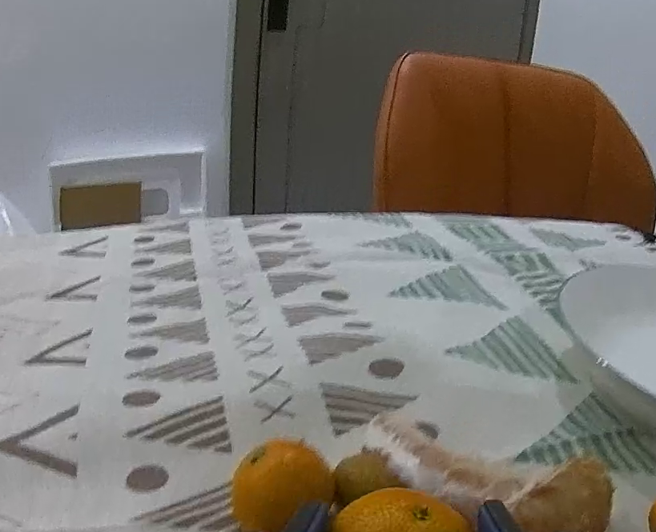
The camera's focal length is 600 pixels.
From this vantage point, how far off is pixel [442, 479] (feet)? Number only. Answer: 0.7
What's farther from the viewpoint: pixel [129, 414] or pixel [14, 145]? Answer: pixel [14, 145]
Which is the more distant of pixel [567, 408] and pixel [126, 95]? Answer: pixel [126, 95]
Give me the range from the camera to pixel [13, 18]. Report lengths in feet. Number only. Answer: 4.6
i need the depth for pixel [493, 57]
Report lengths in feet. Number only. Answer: 5.6
